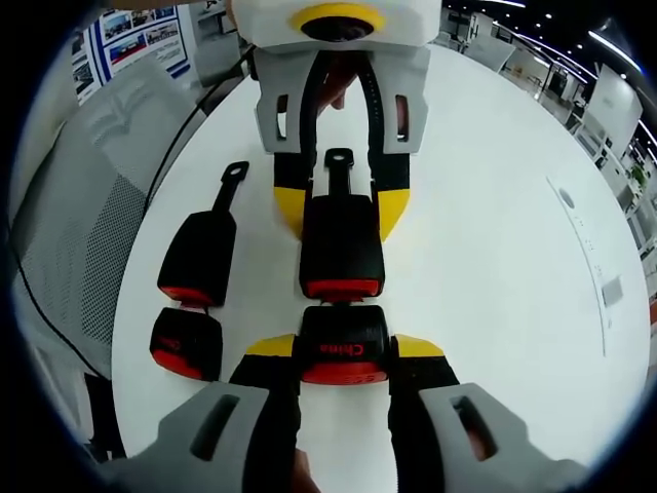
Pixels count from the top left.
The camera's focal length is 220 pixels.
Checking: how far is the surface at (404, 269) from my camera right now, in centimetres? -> 15.8 centimetres
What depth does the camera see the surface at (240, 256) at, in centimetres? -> 16.4 centimetres
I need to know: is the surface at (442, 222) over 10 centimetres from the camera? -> Yes
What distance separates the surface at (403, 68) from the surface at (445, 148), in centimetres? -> 19.5 centimetres
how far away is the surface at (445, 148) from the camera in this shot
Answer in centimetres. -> 23.8 centimetres
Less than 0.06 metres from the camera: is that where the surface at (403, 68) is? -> No
